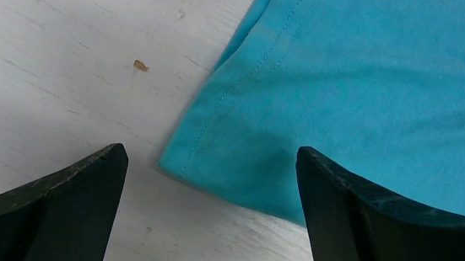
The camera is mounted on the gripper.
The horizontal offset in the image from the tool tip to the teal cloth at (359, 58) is 71 mm to the right.
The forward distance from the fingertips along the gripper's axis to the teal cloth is 39 mm.
